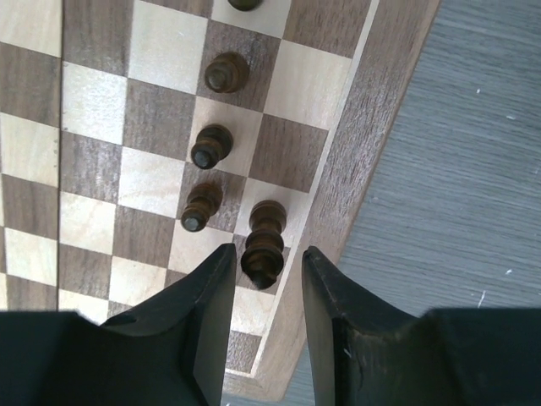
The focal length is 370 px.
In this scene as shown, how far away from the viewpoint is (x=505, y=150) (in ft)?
0.602

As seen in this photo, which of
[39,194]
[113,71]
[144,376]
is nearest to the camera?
[144,376]

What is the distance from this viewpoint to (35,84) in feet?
0.527

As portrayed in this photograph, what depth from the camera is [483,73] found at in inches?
6.70

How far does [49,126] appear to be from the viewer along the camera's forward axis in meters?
0.168

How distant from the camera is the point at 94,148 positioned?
0.171 metres

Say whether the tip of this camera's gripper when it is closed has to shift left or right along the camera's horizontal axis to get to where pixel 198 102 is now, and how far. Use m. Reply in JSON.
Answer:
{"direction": "left", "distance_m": 0.030}

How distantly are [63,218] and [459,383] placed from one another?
7.80 inches

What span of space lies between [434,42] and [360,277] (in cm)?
13.1

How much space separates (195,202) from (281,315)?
0.280ft

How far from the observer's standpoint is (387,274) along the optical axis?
0.217 meters

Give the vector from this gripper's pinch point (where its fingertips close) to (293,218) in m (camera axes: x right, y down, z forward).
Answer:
(0.013, -0.012, 0.030)

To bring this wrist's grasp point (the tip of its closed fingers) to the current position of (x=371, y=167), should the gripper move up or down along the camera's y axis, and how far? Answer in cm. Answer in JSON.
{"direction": "up", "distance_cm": 3.6}

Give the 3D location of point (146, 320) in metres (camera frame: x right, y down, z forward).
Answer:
(-0.024, 0.023, 0.071)

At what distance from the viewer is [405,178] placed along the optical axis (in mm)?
193

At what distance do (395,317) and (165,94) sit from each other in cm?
13.2

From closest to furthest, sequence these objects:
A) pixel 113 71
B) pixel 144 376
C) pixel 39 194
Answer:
pixel 144 376
pixel 113 71
pixel 39 194

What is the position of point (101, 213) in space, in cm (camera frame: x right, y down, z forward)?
(-8.5, 0.5, 18.4)

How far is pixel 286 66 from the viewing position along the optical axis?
0.151 metres

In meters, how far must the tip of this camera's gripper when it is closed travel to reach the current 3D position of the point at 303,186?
0.040

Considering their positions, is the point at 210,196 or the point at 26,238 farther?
the point at 26,238

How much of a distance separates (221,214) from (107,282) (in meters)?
0.079

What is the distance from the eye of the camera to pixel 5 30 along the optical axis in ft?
0.501

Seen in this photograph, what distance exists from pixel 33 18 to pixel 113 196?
0.266 ft

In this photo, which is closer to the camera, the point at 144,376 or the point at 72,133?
the point at 144,376

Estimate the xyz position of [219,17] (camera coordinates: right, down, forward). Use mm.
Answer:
(-20, -74, 146)

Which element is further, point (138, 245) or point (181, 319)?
point (138, 245)
